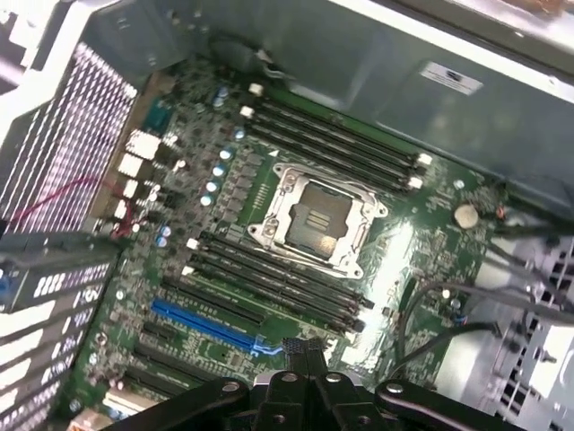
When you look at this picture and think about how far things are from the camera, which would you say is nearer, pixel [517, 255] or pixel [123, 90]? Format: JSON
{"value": "pixel [123, 90]"}

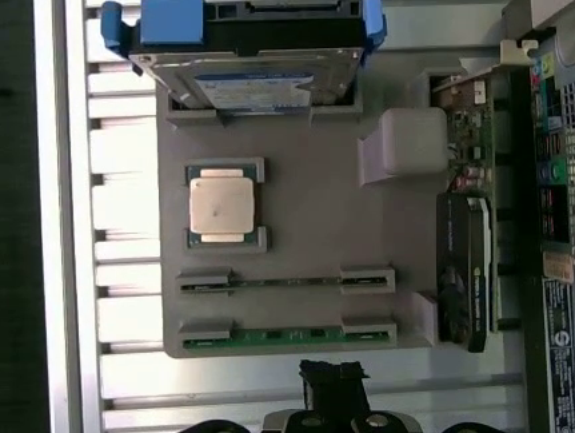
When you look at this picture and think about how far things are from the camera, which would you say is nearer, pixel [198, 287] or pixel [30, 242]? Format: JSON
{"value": "pixel [198, 287]"}

